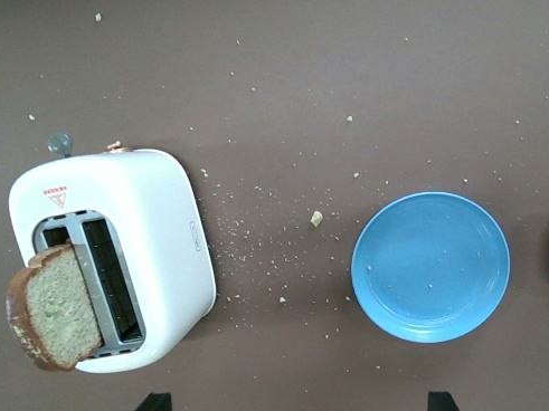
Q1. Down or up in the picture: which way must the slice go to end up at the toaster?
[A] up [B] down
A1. [A] up

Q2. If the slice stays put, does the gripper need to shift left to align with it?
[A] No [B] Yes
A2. [B] Yes

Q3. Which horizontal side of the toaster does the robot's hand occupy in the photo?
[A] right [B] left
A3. [A] right

